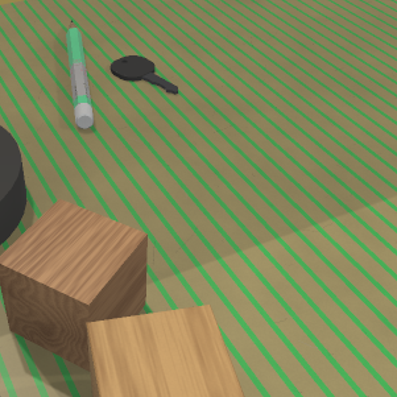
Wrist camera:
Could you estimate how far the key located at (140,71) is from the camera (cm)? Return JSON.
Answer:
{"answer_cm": 41.5}
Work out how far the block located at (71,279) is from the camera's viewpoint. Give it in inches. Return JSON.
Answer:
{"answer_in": 8.6}
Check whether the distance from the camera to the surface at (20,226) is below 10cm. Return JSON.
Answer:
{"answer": false}
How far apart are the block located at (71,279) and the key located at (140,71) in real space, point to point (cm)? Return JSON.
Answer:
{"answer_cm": 22.7}
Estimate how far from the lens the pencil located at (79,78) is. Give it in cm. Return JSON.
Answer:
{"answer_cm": 39.1}
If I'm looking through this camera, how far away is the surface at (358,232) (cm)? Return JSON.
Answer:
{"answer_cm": 31.3}
